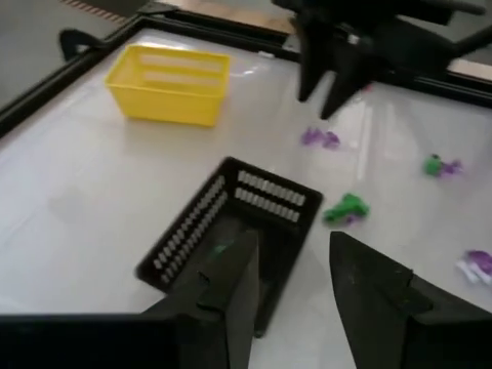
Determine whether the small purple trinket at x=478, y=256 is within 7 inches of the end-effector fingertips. Nope
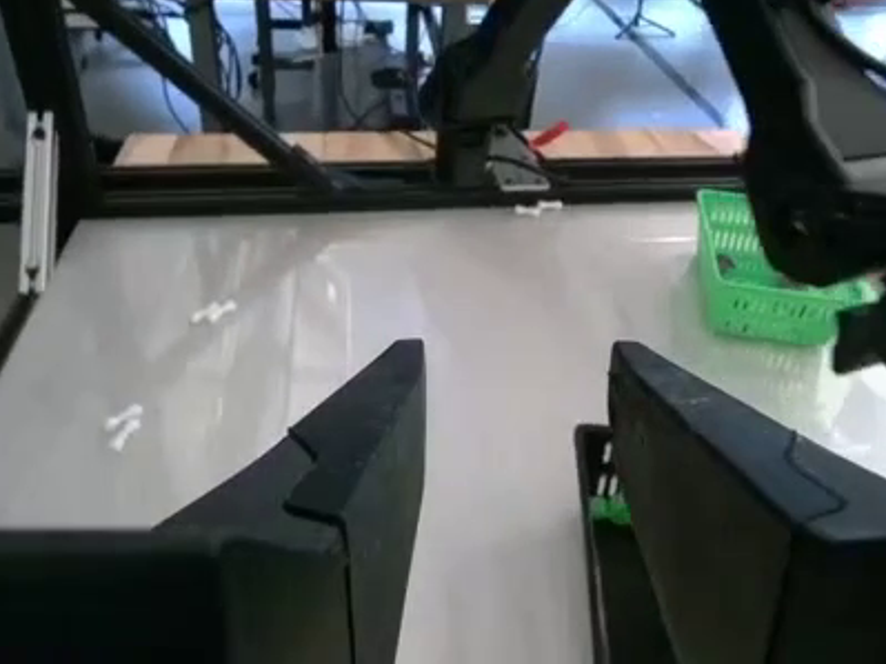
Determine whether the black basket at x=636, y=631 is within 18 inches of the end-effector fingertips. Yep
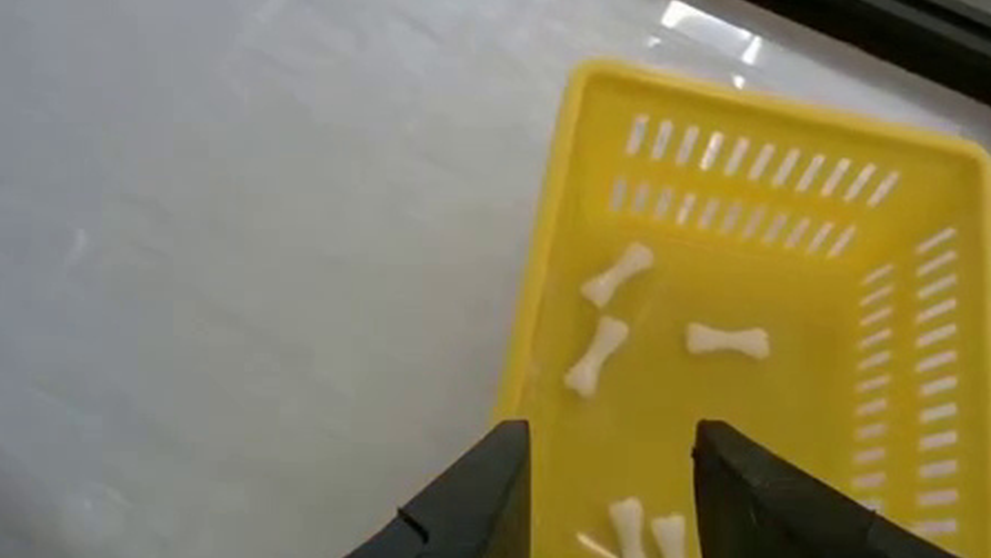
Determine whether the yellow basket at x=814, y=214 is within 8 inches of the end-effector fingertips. Yep
